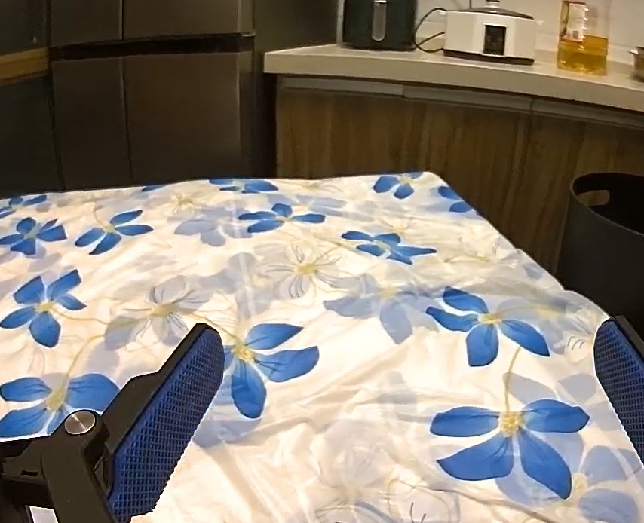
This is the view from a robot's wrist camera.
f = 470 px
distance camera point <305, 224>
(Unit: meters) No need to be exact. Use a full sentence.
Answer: In camera coordinates, point <305, 224> has a depth of 0.53 meters.
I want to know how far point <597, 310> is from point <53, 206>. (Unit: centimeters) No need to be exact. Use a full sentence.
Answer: The distance of point <597, 310> from point <53, 206> is about 68 centimeters.
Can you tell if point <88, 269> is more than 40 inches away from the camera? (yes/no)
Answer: No
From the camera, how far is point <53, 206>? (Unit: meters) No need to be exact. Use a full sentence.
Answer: The distance from the camera to point <53, 206> is 0.57 meters.
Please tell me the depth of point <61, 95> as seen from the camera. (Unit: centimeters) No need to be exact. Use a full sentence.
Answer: The estimated depth of point <61, 95> from the camera is 117 centimeters.
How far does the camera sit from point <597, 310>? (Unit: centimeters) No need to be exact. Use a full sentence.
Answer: Measured from the camera, point <597, 310> is 37 centimeters away.
